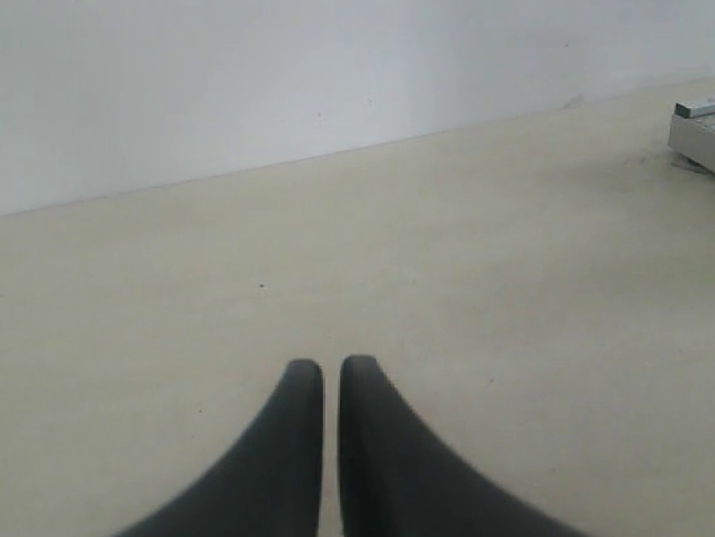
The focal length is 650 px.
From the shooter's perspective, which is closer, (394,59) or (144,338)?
(144,338)

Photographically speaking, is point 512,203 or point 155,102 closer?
point 512,203

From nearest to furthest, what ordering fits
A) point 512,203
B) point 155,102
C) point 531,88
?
point 512,203, point 155,102, point 531,88

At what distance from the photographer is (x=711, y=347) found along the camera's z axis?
0.39 meters

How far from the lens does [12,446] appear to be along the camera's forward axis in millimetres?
382

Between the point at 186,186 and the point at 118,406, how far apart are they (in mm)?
325

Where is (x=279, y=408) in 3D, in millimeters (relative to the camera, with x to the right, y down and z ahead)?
(-11, 20, 94)

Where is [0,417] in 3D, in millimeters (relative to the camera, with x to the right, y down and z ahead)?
(-221, 92, 405)

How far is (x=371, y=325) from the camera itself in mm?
441

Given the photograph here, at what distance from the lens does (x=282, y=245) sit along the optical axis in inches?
21.59

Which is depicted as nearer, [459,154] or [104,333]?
[104,333]

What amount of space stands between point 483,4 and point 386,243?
28.3cm

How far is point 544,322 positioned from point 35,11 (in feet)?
1.62

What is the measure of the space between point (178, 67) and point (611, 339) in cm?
45.0

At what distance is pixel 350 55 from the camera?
645 millimetres

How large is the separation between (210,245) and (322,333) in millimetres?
175

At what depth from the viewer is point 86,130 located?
62.9 centimetres

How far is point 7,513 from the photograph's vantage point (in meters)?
0.34

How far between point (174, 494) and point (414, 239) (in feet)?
0.90

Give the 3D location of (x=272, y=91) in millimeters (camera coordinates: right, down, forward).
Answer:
(-84, -176, 648)

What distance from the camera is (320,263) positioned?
1.687 ft

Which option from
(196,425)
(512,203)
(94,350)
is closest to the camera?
(196,425)

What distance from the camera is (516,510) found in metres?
0.07
